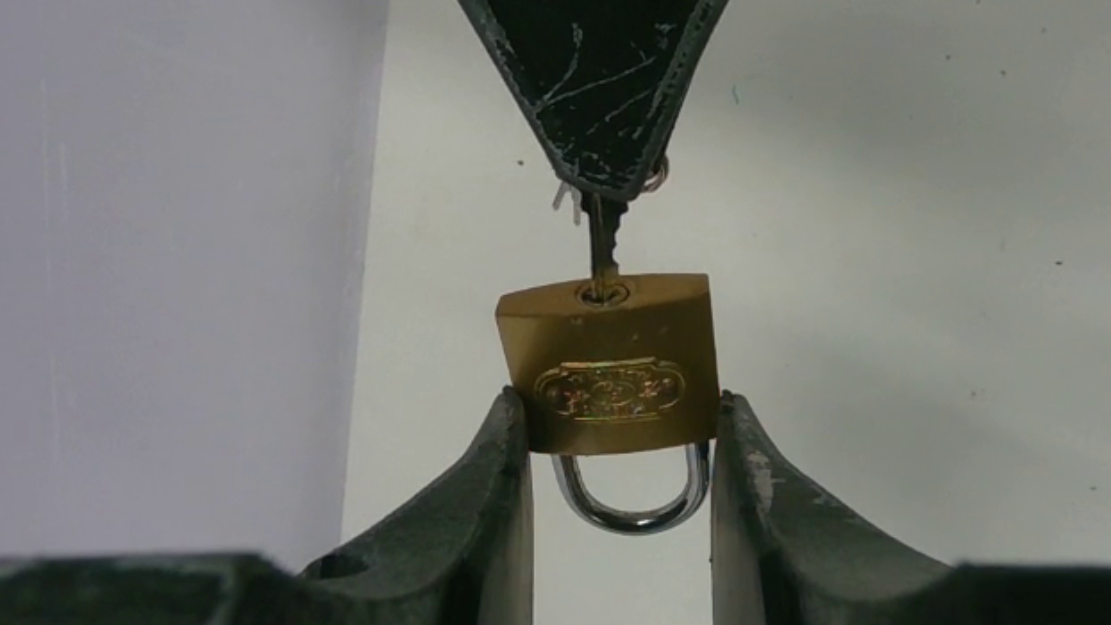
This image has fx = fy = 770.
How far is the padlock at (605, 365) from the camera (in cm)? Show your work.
Actual size ≈ 3.5 cm
Endpoints: (511, 375), (716, 355)
Size in the image = √((716 − 511)² + (375 − 355)²) = 206 px
Distance from the camera = focal length × actual size ÷ size in the image = 770 × 3.5 ÷ 206 = 13.1 cm
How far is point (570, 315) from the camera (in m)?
0.127
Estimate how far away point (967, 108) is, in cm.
32.4
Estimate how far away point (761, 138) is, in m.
0.399
